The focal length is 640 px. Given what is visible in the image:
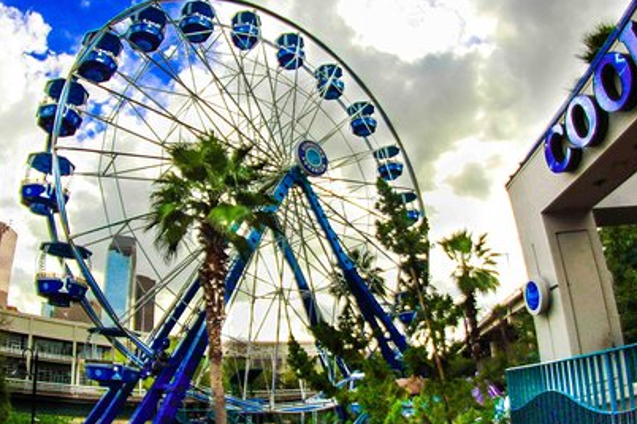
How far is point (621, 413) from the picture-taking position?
8.06 m

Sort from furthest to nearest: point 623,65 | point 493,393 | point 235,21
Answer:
point 235,21, point 493,393, point 623,65

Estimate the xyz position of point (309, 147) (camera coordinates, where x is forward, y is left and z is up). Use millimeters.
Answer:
(26193, 391, 2652)

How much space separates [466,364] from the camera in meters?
10.1

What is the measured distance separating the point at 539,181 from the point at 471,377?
11.5 ft

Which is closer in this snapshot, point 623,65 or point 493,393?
point 623,65

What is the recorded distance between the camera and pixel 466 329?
14384 millimetres

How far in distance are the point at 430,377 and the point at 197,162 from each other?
11.5 m

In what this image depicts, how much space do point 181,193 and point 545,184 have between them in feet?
39.0

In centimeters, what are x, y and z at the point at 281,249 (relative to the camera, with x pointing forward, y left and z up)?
(2462, 147, -142)

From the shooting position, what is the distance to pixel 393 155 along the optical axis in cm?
3048

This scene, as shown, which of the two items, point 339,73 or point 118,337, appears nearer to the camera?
point 118,337

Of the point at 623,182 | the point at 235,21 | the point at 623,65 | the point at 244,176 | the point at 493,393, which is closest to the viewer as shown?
the point at 623,65

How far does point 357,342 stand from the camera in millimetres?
10612

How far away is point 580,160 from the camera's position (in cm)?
951

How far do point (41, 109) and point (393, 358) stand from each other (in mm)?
16681

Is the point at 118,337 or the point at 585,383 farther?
the point at 118,337

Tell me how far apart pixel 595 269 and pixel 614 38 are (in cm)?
398

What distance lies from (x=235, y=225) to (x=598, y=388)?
42.5 feet

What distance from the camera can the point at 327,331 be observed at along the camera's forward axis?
10.4 meters

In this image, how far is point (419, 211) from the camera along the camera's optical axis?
99.5ft

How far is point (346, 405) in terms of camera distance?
10279mm

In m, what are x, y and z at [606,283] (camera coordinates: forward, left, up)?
(10.68, -4.66, -1.16)
